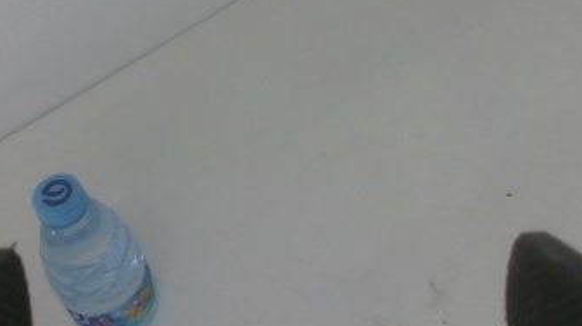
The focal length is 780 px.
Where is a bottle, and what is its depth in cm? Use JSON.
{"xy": [92, 283], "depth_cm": 52.0}
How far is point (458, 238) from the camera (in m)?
0.60
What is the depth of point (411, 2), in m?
0.77
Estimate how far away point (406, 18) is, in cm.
75.9
